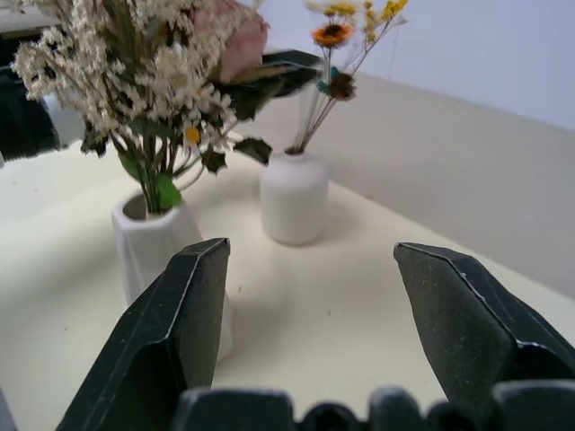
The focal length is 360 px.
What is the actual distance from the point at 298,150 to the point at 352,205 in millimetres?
122

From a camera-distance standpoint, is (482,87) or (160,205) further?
(482,87)

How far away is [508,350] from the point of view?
5.9 centimetres

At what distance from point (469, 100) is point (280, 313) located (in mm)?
587

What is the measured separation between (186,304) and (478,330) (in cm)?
5.5

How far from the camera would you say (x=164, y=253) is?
0.218 meters

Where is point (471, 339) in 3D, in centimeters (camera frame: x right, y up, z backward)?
(3.6, -2.4, -6.8)

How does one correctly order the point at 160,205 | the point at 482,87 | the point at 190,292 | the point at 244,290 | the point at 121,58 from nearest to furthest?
the point at 190,292 → the point at 121,58 → the point at 160,205 → the point at 244,290 → the point at 482,87

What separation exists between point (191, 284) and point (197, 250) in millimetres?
14

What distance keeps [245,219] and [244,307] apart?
0.123 meters

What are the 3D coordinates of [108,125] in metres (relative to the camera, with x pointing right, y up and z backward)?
(-0.083, 0.043, -0.168)

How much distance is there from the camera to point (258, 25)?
16.9 centimetres

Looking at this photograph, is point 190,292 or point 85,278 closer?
point 190,292

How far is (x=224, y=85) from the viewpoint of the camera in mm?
182

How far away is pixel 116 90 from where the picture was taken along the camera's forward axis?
0.536 feet

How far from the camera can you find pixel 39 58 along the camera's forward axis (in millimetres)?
167

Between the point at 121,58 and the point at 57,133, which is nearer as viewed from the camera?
the point at 121,58

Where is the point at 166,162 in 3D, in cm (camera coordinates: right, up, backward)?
(-6.8, 3.0, -20.7)

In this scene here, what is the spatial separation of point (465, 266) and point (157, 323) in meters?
0.062

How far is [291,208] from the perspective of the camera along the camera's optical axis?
0.352 meters

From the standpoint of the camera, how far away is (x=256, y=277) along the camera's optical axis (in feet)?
1.132

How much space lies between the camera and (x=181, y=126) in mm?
183

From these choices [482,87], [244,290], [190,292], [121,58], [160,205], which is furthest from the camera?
[482,87]
